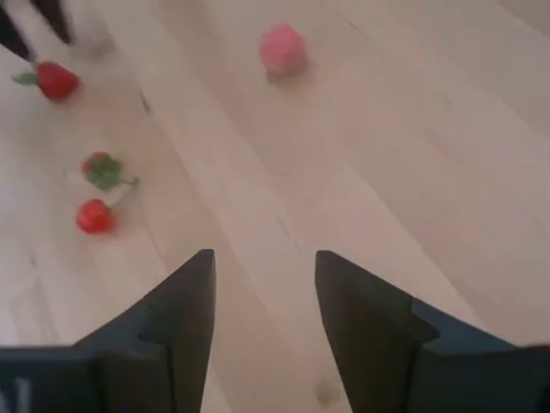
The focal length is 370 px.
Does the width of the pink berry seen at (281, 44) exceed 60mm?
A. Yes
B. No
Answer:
B.
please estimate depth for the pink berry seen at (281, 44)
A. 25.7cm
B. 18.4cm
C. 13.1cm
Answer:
A.
